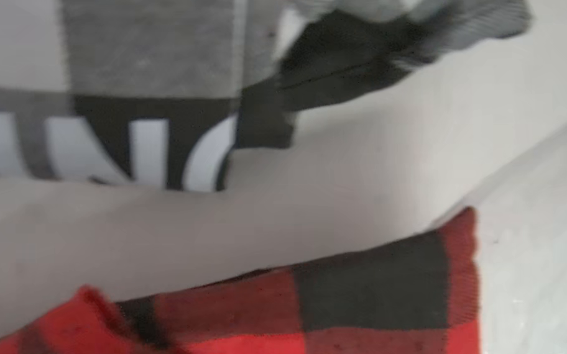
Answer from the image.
the spot at pixel (437, 320) depth estimate (m) ... 0.12
the spot at pixel (28, 115) depth estimate (m) ... 0.09
the spot at pixel (509, 338) depth estimate (m) ... 0.19
the vacuum bag at (548, 310) depth estimate (m) ... 0.19
the spot at pixel (380, 47) depth estimate (m) ... 0.11
the spot at pixel (478, 136) depth estimate (m) ... 0.17
farther of the spot at pixel (99, 272) and the spot at pixel (112, 141) ... spot at pixel (99, 272)
